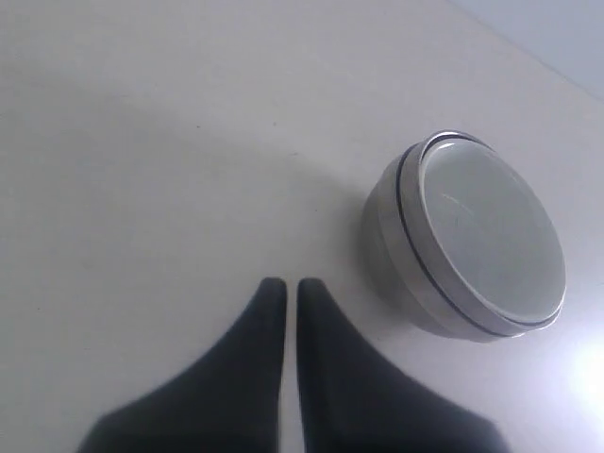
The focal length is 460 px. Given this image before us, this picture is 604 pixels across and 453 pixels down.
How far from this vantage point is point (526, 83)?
0.650 meters

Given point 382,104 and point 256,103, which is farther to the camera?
point 382,104

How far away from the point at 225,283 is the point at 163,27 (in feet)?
0.617

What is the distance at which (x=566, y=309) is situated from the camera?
1.434 feet

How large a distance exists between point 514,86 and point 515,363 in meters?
0.402

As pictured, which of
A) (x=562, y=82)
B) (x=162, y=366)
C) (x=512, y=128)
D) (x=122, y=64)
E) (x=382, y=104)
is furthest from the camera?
(x=562, y=82)

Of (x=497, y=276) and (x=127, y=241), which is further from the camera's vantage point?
(x=497, y=276)

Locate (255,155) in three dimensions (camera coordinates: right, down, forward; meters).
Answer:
(-0.031, -0.035, 0.318)

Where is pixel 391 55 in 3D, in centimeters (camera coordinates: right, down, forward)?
(9.4, -15.6, 48.3)

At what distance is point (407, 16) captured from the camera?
0.547 m

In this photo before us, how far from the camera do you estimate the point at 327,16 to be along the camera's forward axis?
45.2cm

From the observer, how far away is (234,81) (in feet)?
1.118

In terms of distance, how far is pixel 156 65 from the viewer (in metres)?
0.308

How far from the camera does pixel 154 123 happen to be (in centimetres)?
28.7

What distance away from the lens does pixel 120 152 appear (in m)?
0.265

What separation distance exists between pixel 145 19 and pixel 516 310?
0.304 metres

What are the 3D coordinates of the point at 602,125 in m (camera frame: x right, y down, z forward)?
(0.478, -0.126, 0.742)

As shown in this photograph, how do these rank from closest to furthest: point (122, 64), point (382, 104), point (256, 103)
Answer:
point (122, 64) → point (256, 103) → point (382, 104)

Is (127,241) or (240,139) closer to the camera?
(127,241)

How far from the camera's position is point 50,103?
0.256 metres

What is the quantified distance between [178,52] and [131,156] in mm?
97

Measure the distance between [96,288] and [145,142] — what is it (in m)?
0.093
